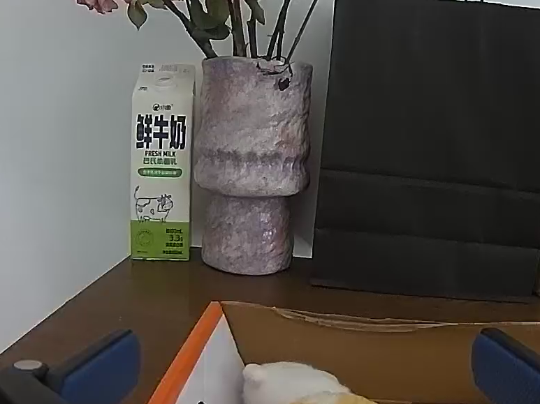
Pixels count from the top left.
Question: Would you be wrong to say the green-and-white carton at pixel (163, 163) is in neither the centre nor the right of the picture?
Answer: No

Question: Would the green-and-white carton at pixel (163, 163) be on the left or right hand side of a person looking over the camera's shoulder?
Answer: Left

